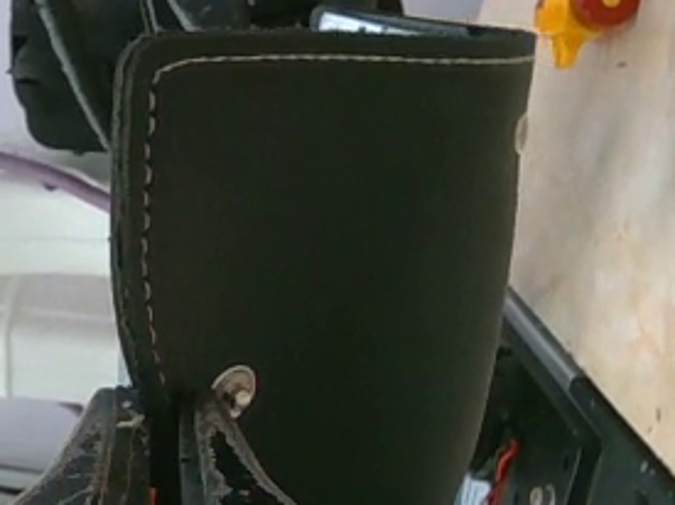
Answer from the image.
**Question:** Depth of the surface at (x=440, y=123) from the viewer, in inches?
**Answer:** Roughly 5.8 inches.

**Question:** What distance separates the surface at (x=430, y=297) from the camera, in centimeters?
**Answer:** It's 15.1 centimeters away.

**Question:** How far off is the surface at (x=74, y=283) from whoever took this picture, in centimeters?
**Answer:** It's about 49.1 centimeters away.

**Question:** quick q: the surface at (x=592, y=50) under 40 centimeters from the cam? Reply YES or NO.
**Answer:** NO

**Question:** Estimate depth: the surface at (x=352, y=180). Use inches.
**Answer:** I'd estimate 5.5 inches.

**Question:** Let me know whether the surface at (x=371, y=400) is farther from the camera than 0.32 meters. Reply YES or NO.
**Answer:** NO

